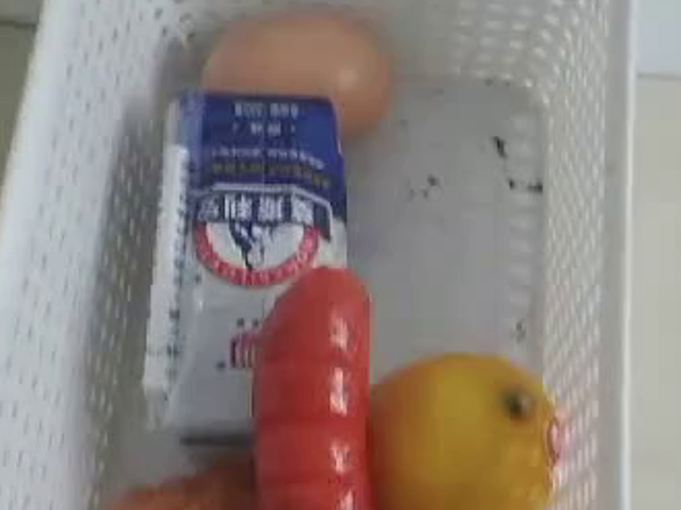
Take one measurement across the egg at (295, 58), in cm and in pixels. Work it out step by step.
Real span ≈ 5.3 cm
Opposite edges: (223, 32), (391, 93)
Apparent span = √((391 − 223)² + (93 − 32)²) = 179 px
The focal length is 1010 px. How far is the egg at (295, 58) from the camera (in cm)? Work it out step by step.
Distance from the camera = focal length × real span / apparent span = 1010 × 5.3 / 179 = 29.9 cm
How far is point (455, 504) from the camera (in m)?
0.25
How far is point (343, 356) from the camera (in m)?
0.24
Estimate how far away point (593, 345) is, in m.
0.25
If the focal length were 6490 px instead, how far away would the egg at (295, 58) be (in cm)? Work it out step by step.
Distance from the camera = focal length × real span / apparent span = 6490 × 5.3 / 179 = 192.2 cm
